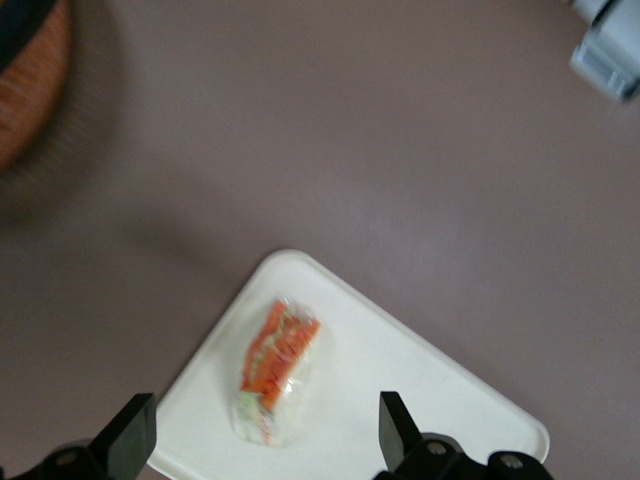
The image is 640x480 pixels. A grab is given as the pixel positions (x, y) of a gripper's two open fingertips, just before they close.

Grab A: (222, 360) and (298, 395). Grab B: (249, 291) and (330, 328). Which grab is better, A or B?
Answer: A

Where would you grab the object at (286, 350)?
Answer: [[236, 345], [298, 378]]

